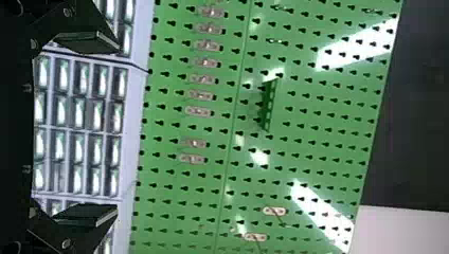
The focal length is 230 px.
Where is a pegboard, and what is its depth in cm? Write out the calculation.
Position in the image: (268, 68)
Opposite edges: (144, 115), (372, 136)
Size in pixels = √((372 - 144)² + (136 - 115)²) = 229 px
Physical size ≈ 77.0 cm
Distance from the camera = focal length · physical size / size in pixels = 230 · 77.0 / 229 = 77.3 cm
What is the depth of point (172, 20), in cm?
66.6
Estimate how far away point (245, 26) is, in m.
0.69
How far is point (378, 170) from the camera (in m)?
0.89
